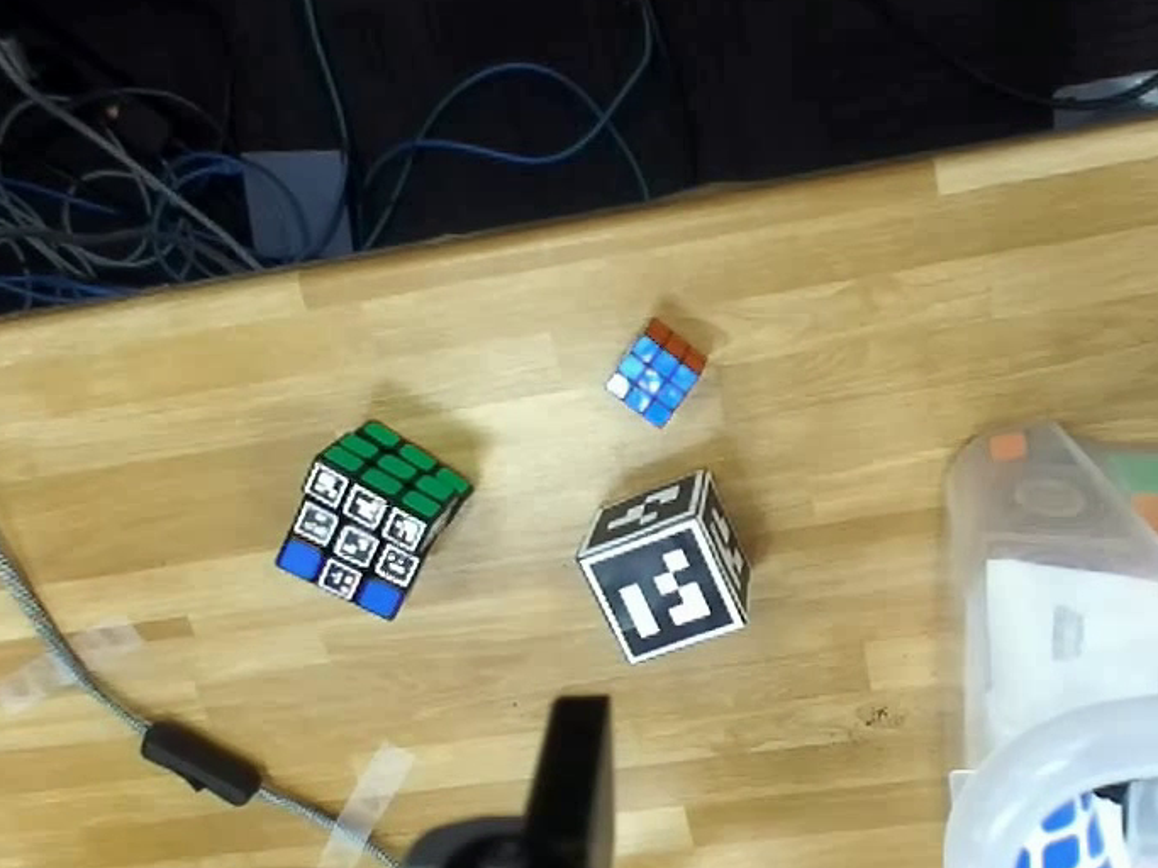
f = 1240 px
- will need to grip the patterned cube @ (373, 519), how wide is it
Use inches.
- The true width of the patterned cube @ (373, 519) is 2.3 inches.
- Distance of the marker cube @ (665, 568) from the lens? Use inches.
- In camera coordinates, the marker cube @ (665, 568) has a depth of 20.3 inches.
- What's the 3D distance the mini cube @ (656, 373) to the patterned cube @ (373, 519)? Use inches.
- Measured point to point, the mini cube @ (656, 373) and the patterned cube @ (373, 519) are 5.2 inches apart.
